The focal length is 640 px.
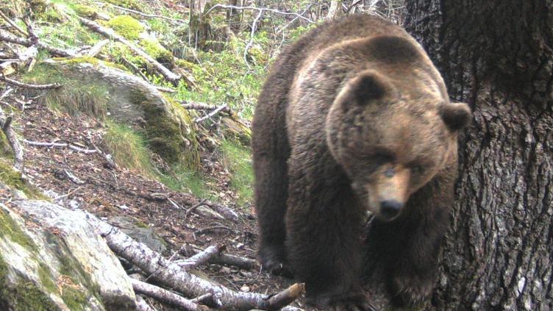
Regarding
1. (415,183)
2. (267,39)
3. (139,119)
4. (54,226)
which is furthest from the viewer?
(267,39)

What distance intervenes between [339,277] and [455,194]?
101 cm

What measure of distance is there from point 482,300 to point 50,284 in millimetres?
2826

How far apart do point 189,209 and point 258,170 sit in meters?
0.88

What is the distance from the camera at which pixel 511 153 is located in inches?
167

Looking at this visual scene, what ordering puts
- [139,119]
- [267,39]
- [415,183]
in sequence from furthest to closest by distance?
[267,39] → [139,119] → [415,183]

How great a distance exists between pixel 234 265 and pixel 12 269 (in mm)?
2291

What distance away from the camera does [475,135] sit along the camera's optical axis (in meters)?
4.32

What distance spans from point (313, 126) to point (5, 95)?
3.66m

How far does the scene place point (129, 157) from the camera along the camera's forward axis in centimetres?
662

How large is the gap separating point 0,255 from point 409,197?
2460 millimetres

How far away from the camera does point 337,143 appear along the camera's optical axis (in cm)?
387

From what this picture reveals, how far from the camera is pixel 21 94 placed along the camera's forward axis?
6638mm

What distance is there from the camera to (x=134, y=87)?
7.09m

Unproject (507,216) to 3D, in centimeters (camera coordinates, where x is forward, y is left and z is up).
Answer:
(423, -155, -41)

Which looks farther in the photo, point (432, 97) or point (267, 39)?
point (267, 39)

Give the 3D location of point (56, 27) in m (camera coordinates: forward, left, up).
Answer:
(8.58, 2.95, 1.72)

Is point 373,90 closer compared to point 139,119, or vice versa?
point 373,90

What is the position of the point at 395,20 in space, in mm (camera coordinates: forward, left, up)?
(12402, -2340, 2649)

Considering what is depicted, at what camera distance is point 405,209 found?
418cm

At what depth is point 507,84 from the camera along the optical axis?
4.21 meters

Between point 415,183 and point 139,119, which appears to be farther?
point 139,119

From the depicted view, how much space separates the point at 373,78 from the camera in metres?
3.62
